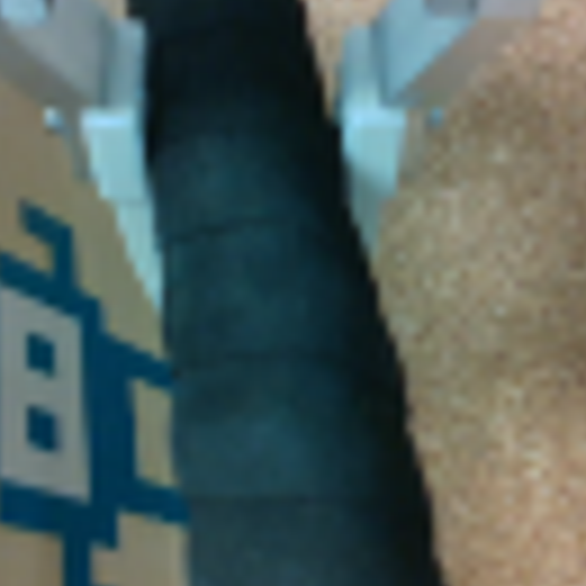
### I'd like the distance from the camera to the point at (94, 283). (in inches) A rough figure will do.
approximately 7 inches

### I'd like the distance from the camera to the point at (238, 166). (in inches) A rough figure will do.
approximately 5 inches

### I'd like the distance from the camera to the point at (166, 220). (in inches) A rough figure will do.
approximately 5 inches

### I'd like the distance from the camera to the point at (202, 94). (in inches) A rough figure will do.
approximately 6 inches

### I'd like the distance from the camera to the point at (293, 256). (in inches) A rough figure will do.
approximately 5 inches

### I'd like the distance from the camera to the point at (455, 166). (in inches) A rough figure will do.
approximately 12 inches

